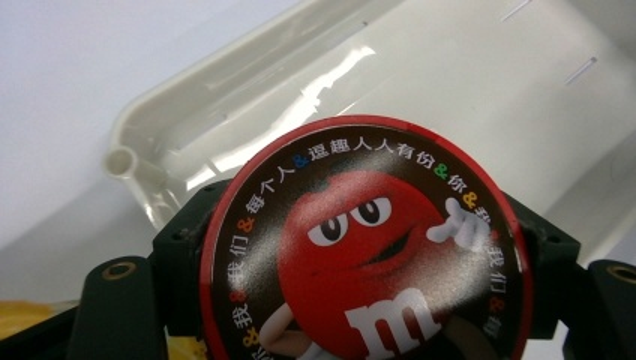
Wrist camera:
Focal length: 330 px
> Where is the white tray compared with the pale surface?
The white tray is on the pale surface.
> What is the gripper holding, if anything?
It looks to be holding a round tin with a red cartoon M&M's character on it between its dark jaws.
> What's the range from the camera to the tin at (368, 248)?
0.068 m
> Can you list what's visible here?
There is a round M&M's tin, a white plastic tray, dark gripper fingers, a pale surface and something yellow at the lower left edge.
